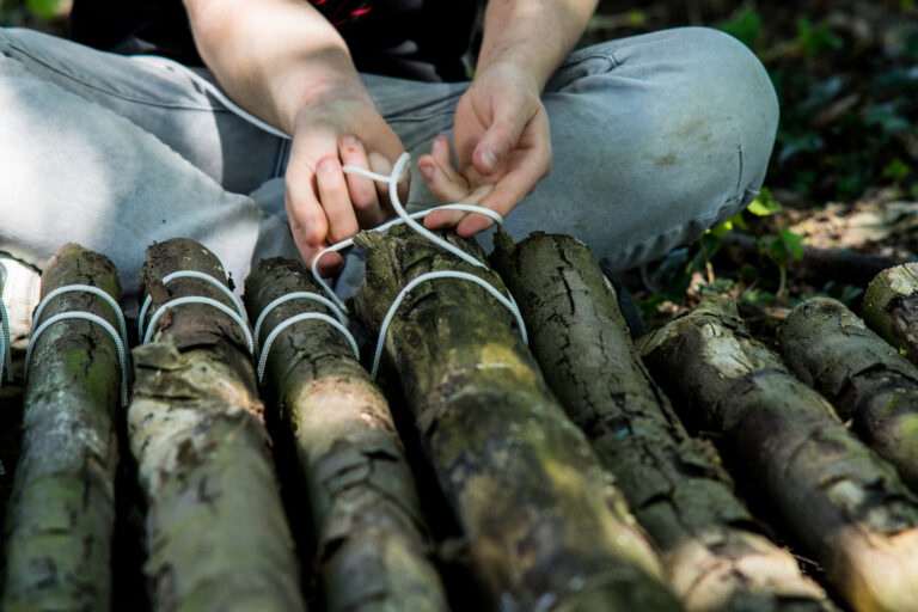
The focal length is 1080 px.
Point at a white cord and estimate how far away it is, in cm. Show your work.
Position in the image: (383, 227)
Opposite edges: (139, 59), (522, 324)
Apparent span = √((522 − 139)² + (324 − 59)²) = 466 px
Real span ≈ 36.0 cm
Distance = focal length × real span / apparent span = 1080 × 36.0 / 466 = 83.4 cm
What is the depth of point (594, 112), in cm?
98.2
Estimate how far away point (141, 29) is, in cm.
114.0
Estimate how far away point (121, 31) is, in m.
1.160
